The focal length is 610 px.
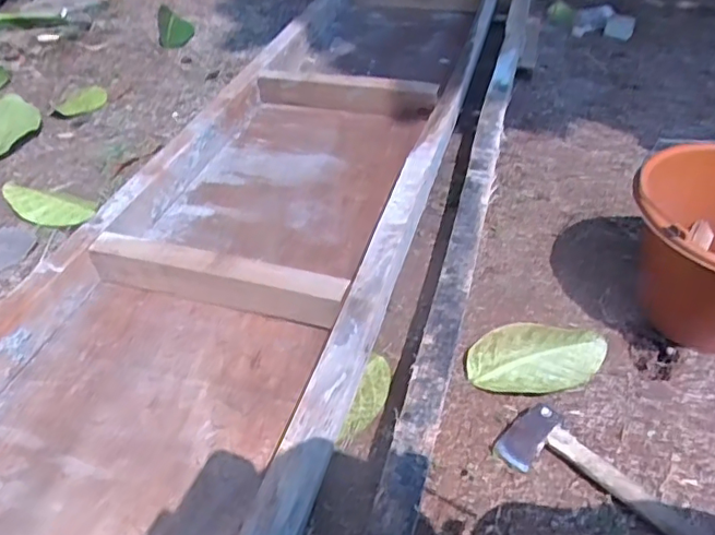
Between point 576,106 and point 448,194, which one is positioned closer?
point 448,194

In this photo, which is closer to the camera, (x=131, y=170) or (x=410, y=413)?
(x=410, y=413)

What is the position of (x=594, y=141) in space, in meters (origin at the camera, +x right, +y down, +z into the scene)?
(0.433, -0.230, 1.098)

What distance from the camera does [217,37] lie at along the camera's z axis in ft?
4.689

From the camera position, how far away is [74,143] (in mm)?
1066

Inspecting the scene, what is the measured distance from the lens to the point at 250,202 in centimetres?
91.3

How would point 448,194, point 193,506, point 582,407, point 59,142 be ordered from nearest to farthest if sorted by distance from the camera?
1. point 193,506
2. point 582,407
3. point 448,194
4. point 59,142

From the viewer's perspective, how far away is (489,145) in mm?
923

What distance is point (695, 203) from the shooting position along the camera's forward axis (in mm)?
752

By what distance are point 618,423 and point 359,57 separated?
0.963 m

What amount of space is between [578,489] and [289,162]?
0.647 metres

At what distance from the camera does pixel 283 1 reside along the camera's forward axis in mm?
1584

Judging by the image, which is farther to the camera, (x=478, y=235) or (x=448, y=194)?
(x=448, y=194)

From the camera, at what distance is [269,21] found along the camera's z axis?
1517 millimetres

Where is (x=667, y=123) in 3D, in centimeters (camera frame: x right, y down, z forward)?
(60.3, -27.9, 116.4)

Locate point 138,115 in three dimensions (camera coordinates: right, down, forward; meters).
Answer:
(-0.410, -0.285, 1.154)

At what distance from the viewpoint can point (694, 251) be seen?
60.3 cm

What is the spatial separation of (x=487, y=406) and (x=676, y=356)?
0.253 meters

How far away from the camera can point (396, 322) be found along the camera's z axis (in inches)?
29.75

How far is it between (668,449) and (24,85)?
1289mm

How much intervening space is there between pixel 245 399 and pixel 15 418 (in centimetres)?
23.7

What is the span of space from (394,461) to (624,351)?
355 mm

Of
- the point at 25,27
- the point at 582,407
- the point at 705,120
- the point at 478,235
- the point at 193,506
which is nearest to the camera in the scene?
the point at 193,506
